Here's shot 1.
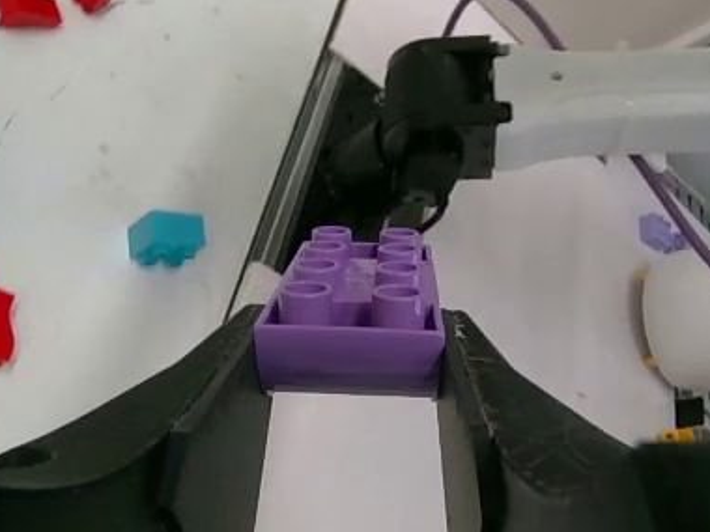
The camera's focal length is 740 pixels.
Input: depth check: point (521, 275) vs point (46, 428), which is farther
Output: point (521, 275)
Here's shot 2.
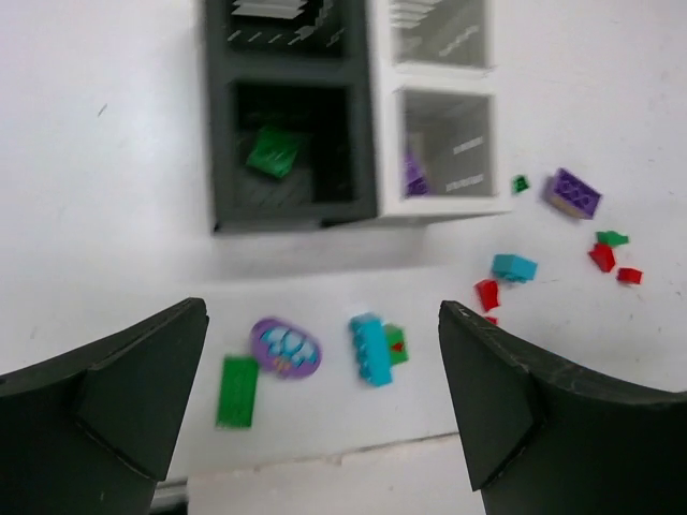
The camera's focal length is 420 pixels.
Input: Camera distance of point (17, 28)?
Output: about 33.1 cm
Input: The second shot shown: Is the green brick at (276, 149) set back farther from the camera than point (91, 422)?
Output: yes
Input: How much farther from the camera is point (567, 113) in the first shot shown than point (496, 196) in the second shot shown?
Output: 10.5 cm
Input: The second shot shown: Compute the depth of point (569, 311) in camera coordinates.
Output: about 48.9 cm
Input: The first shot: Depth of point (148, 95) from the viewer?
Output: about 45.8 cm
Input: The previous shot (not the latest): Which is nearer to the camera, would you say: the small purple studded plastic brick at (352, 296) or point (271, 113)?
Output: the small purple studded plastic brick at (352, 296)
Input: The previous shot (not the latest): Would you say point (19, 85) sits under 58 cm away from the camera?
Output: yes
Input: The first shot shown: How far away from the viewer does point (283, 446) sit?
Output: about 44.3 cm
